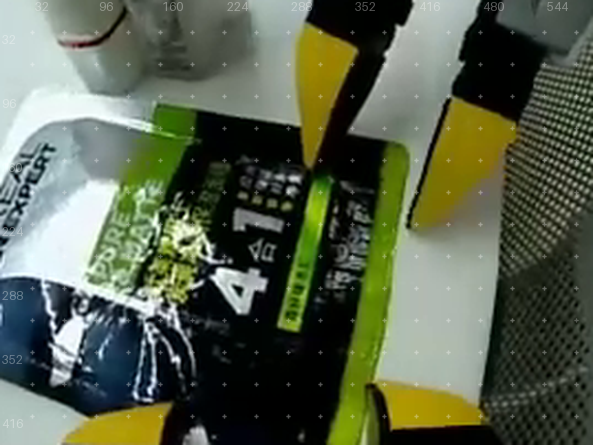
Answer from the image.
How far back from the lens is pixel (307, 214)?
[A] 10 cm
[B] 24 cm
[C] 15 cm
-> C
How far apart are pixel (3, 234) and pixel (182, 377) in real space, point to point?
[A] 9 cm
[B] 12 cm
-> A
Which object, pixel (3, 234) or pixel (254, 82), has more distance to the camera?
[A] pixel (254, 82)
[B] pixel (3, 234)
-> A
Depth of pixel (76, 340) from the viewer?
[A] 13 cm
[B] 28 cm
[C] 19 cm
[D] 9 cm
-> A
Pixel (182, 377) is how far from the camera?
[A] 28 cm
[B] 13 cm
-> B
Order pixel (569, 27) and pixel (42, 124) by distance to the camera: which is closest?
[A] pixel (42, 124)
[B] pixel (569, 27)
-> B
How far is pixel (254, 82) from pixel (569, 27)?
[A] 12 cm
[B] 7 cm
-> A
